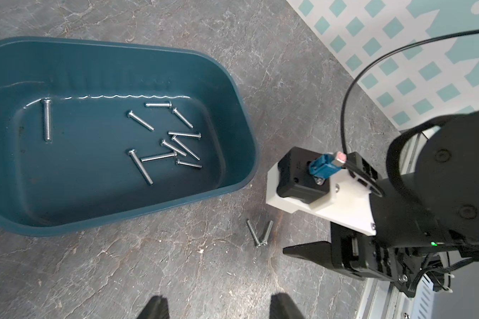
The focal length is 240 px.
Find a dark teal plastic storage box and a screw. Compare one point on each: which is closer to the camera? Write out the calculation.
Dark teal plastic storage box: at (62, 186), depth ≈ 22.9 cm
Screw: at (131, 113), depth ≈ 27.9 cm
Compare the depths: 22.9 < 27.9
Closer: dark teal plastic storage box
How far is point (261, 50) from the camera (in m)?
0.442
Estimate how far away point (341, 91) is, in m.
0.508
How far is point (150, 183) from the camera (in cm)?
26.2
